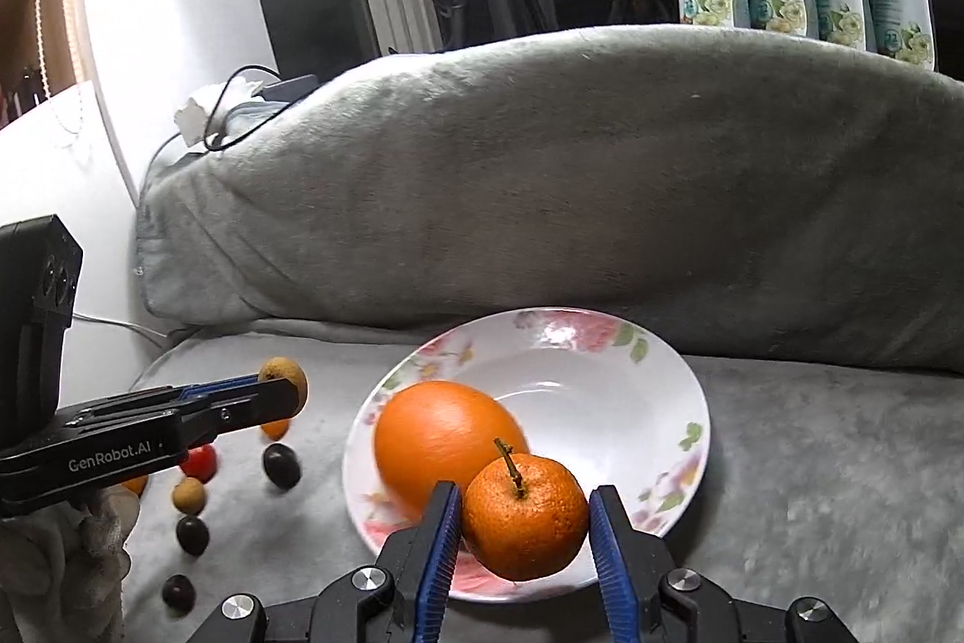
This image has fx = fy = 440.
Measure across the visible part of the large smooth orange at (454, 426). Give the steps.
Physical span ≈ 5.8 cm
Edge pixels: (380, 475), (495, 400)
Span in the image = √((495 - 380)² + (475 - 400)²) = 137 px
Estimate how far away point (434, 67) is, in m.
0.197
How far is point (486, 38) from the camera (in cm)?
89.9
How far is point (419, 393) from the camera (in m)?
0.185
